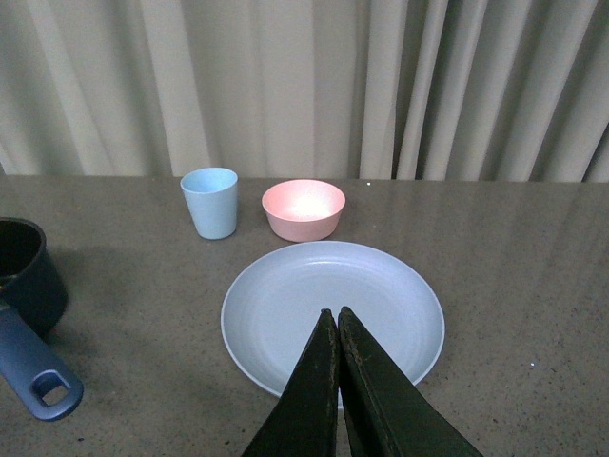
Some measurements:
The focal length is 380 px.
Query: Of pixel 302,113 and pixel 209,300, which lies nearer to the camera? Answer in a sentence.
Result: Of pixel 302,113 and pixel 209,300, the lower depth value goes to pixel 209,300.
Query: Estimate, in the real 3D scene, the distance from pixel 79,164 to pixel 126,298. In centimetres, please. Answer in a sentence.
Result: The direct distance between pixel 79,164 and pixel 126,298 works out to 43.8 cm.
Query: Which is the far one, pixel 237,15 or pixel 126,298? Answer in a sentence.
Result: Of pixel 237,15 and pixel 126,298, the camera is farther from pixel 237,15.
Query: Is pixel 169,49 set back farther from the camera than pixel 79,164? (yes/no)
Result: no
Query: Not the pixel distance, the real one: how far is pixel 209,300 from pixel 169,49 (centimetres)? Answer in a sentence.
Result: In the real scene, pixel 209,300 and pixel 169,49 are separated by 39.9 cm, point to point.
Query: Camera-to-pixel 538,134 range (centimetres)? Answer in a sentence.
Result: Looking through the camera, pixel 538,134 is about 65.5 cm away.
